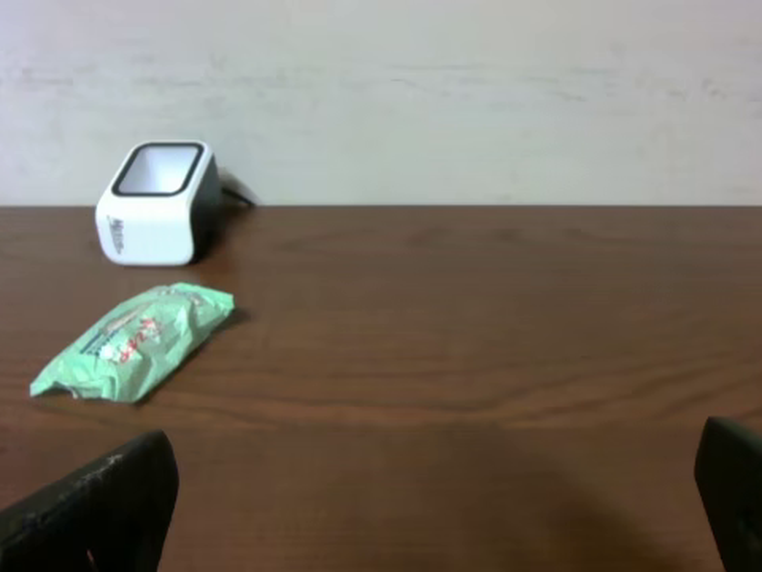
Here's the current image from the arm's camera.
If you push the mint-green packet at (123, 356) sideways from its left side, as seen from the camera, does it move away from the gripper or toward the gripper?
toward the gripper
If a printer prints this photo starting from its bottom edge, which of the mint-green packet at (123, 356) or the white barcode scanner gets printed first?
the mint-green packet
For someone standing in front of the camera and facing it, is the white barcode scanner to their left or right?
right
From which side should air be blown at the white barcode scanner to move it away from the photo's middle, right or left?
right
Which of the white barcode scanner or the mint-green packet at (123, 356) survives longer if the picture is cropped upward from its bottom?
the white barcode scanner
